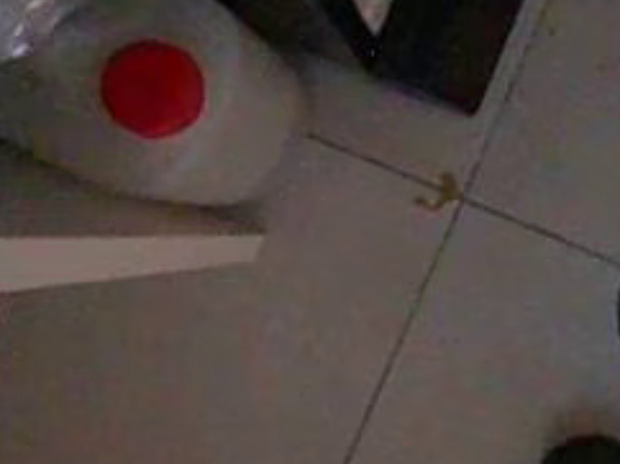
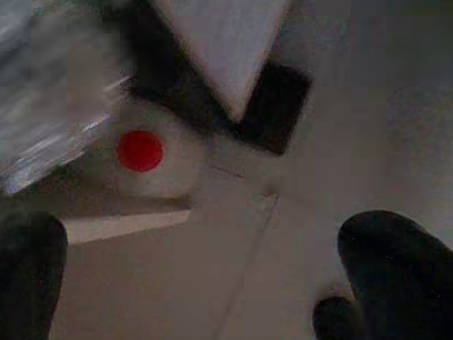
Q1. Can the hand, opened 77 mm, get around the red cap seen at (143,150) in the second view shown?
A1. yes

